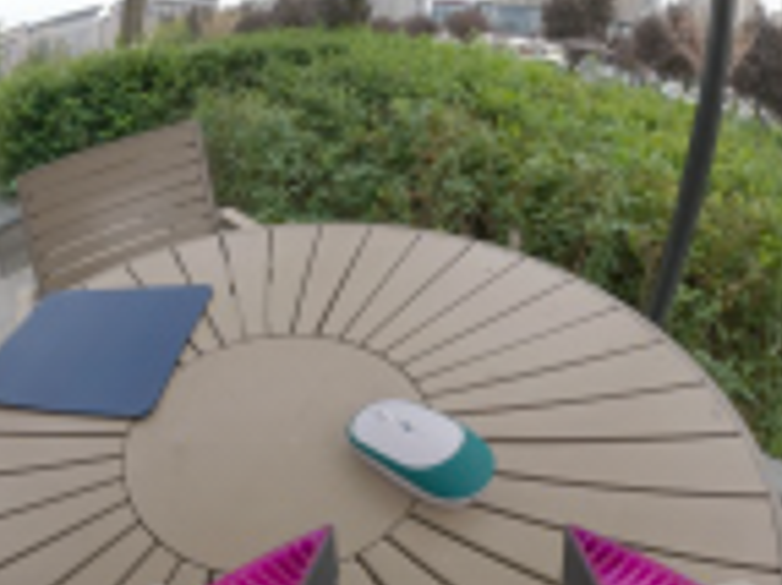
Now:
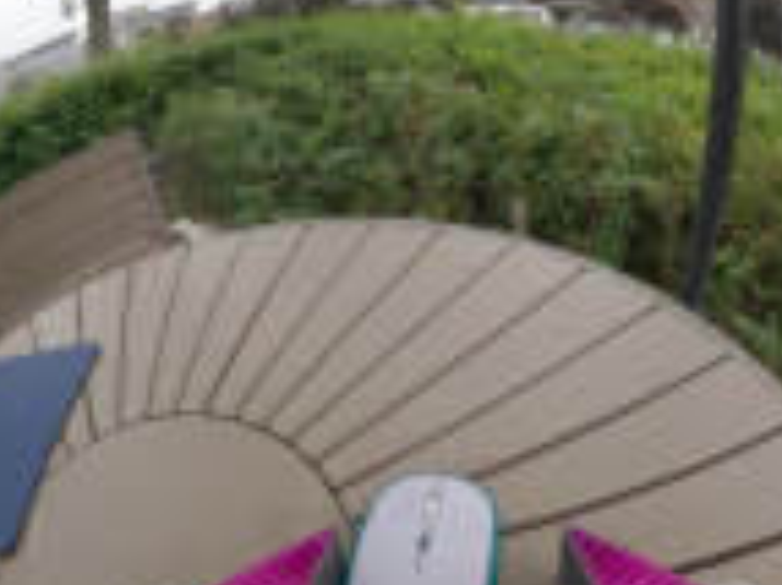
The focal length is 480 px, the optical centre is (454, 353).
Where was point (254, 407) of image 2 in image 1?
[352, 335]
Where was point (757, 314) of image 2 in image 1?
[718, 352]
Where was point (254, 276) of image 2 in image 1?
[335, 257]
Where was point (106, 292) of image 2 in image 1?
[202, 252]
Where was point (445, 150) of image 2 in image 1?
[455, 179]
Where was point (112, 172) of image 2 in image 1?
[172, 155]
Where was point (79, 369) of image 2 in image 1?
[199, 299]
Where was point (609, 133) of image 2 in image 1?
[603, 182]
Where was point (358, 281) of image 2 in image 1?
[414, 270]
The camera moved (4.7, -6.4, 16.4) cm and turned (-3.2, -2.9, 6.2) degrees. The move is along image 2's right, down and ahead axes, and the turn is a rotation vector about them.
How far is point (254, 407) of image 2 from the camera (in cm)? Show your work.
Same point in image 1: (352, 335)
Lens distortion: too large to triangulate
Depth: about 26.8 cm
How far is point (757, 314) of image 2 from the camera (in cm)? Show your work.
Same point in image 1: (718, 352)
Lens distortion: too large to triangulate
Depth: about 125.8 cm
